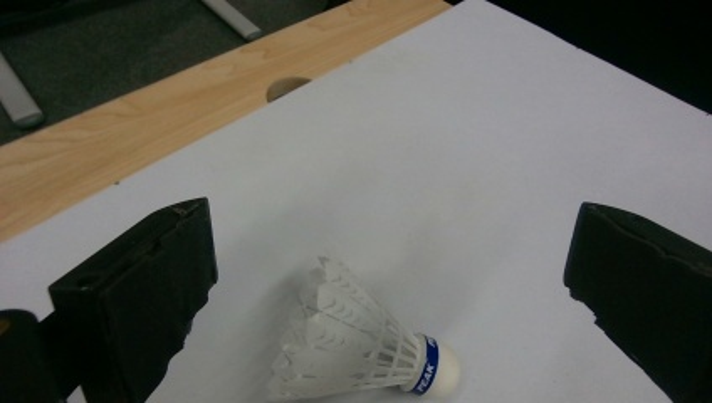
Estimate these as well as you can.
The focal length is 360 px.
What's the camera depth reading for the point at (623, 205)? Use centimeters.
25
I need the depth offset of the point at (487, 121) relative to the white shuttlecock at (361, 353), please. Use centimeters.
15
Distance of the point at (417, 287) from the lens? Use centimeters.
20
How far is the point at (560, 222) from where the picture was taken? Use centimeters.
24
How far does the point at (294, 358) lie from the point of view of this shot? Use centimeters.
13
